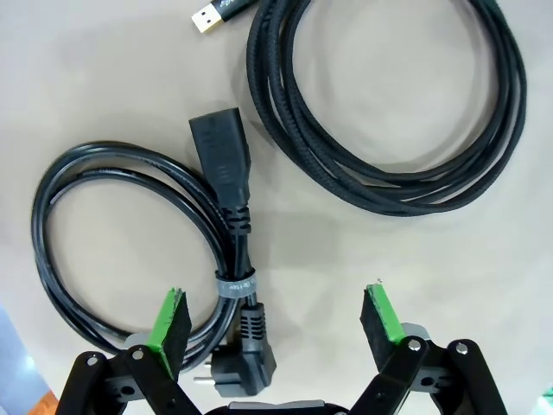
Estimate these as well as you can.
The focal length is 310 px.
Estimate how far from the lens the tan table at (112, 69) is. A rough figure will do.

It's roughly 14 cm from the lens.

the depth at the spot at pixel (458, 237)? A rough figure will do.

Somewhere near 17 cm.

Tell me how far into the scene the spot at pixel (390, 109) sits, measured from the camera. A rough figure will do.

About 15 cm from the camera.

Guess how far the spot at pixel (444, 79) is from the lens. A rough figure will do.

Maybe 14 cm.

